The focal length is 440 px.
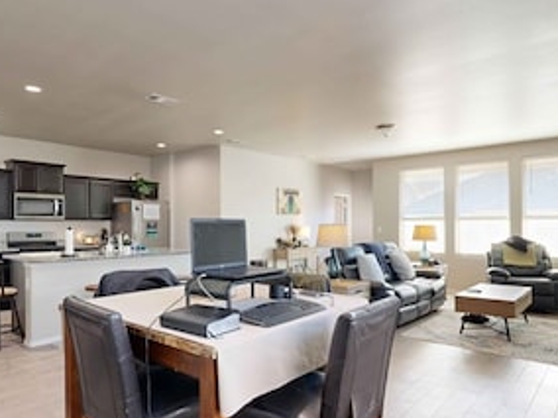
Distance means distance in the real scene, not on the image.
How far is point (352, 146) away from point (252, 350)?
6.40 metres

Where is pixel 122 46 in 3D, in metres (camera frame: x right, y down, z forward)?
(-1.19, -1.22, 3.32)

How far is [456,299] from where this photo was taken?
4.88 metres

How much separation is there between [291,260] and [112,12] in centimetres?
615

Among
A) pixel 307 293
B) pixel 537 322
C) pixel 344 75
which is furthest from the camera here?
pixel 537 322

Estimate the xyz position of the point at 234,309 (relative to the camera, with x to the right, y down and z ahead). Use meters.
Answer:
(-0.19, 0.41, 1.77)

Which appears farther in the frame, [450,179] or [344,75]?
[450,179]

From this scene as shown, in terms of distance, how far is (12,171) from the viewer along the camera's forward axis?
21.1 ft

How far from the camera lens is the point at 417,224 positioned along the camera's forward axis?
8.43m

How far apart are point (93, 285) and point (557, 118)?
19.7ft

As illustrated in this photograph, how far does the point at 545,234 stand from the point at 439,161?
2.08 m

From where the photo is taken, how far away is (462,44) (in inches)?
136

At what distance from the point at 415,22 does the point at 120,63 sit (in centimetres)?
232

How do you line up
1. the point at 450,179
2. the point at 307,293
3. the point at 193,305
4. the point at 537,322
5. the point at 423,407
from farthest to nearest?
the point at 450,179 → the point at 537,322 → the point at 423,407 → the point at 307,293 → the point at 193,305

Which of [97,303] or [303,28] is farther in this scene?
[303,28]

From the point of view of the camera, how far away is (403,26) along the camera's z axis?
3112 mm

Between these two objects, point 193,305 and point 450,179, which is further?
point 450,179

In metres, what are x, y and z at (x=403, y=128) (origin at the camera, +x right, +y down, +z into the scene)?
(1.67, -1.08, 6.22)

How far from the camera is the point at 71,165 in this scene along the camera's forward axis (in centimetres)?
743

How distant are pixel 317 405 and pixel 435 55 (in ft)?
9.84

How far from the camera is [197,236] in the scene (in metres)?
1.88

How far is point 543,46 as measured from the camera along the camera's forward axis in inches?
138

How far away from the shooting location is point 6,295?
4.23 meters
